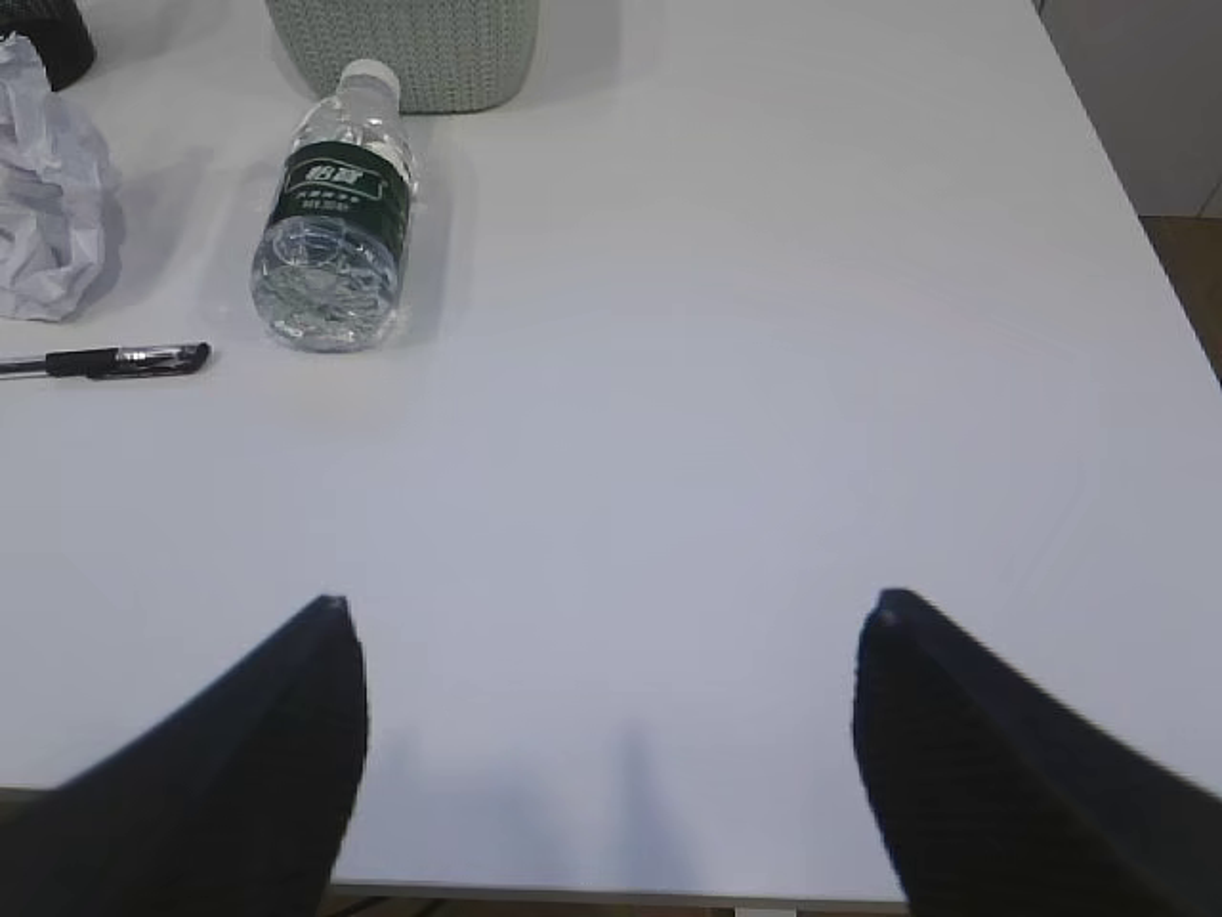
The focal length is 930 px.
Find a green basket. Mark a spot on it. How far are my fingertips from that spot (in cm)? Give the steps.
Where the fingertips would meet: pixel (606, 619), depth ≈ 12.1 cm
Green basket: pixel (405, 42), depth ≈ 50.1 cm
Ahead = object depth − fingertip depth = 50.1 − 12.1 = 38.0 cm
Right of the fingertips ≈ -11.0 cm
Down from the fingertips ≈ -22.7 cm
Straight-line distance = √(ahead² + right² + down²) = √(38.0² + (-11.0)² + (-22.7)²) = 45.6 cm
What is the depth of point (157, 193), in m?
0.50
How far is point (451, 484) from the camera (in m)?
0.39
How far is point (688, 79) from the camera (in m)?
0.58
